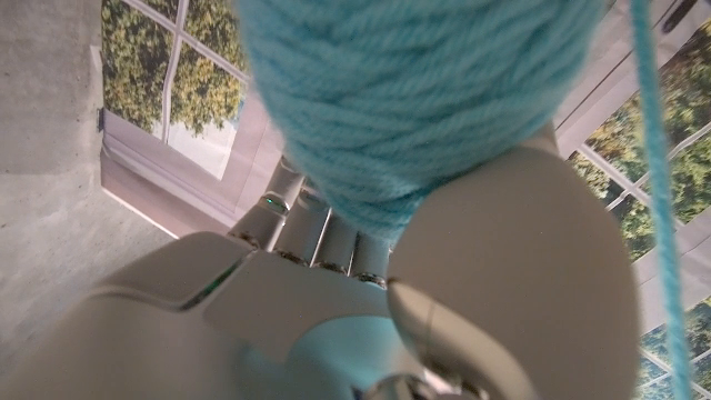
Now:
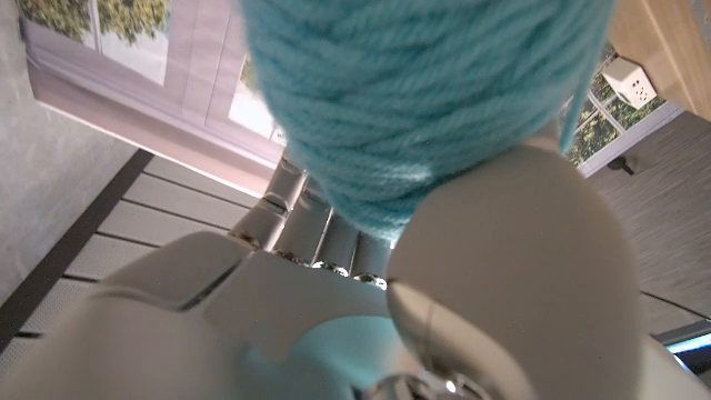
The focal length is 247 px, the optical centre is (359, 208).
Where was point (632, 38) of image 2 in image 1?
out of view
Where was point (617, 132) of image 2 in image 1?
out of view
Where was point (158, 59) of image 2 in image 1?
[221, 151]
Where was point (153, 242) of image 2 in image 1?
hidden
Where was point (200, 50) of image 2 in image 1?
[269, 143]
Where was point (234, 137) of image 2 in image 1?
hidden
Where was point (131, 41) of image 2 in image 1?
[197, 132]
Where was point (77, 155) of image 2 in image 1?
[142, 235]
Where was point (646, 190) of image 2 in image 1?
out of view
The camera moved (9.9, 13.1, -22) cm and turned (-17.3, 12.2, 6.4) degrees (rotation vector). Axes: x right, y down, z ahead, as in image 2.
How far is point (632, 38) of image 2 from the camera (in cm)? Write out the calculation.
Same point in image 1: out of view, so can't triangulate
Depth ≈ 57.0 cm
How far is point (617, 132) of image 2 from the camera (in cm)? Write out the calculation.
Same point in image 1: out of view, so can't triangulate
Depth ≈ 83.5 cm
